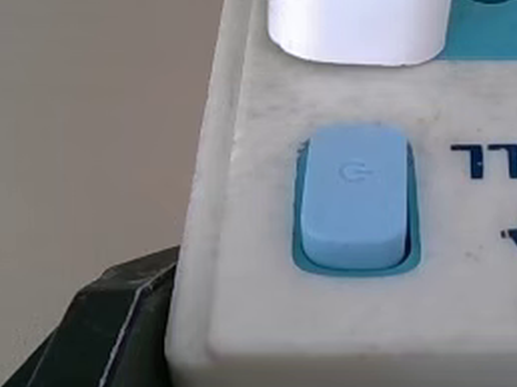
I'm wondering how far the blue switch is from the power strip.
approximately 1 centimeter
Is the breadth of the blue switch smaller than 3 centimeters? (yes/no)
yes
